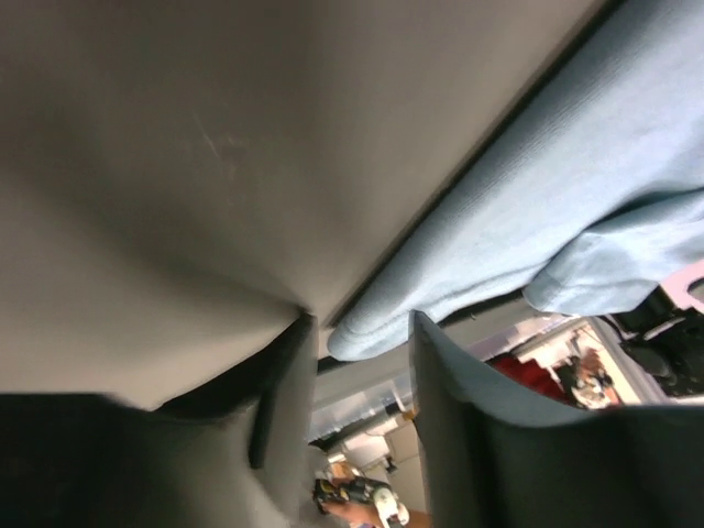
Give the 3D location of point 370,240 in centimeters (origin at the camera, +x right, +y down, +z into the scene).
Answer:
(0.3, -0.6, 11.4)

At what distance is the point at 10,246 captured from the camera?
0.061 metres

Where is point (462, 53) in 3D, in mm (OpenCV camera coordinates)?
(16, -33, 66)

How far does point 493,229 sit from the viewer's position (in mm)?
135

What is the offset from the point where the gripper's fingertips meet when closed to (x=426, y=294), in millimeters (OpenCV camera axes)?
(24, -8, 7)

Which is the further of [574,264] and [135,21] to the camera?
[574,264]

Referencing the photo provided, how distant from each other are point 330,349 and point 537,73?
0.415 ft

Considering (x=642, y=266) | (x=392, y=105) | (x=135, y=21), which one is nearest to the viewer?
(x=135, y=21)

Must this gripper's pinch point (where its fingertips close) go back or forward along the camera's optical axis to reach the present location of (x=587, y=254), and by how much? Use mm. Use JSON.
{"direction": "forward", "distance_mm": 62}

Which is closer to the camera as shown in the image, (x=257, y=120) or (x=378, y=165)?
(x=257, y=120)

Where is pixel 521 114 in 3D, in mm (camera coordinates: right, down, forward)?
(33, -30, 86)

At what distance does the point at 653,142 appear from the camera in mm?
122

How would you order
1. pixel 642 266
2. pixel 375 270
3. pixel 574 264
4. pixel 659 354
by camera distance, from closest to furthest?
1. pixel 375 270
2. pixel 574 264
3. pixel 642 266
4. pixel 659 354

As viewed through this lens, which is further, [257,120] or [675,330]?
[675,330]

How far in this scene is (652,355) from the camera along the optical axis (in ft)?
1.465

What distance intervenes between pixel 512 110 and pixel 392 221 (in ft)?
0.124

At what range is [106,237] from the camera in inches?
2.66

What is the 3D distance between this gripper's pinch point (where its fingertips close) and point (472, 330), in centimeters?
26.5

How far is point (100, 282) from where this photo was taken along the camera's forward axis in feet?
0.256

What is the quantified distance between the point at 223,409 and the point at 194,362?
83mm

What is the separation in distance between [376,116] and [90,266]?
55mm

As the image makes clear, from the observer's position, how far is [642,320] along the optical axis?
471 millimetres

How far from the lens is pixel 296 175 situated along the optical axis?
0.075m

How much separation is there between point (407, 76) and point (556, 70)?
34mm

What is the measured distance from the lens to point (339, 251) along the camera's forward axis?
112mm

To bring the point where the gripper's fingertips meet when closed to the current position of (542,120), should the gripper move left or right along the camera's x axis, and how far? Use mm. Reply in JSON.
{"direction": "right", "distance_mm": 35}

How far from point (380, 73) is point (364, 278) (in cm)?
8.4
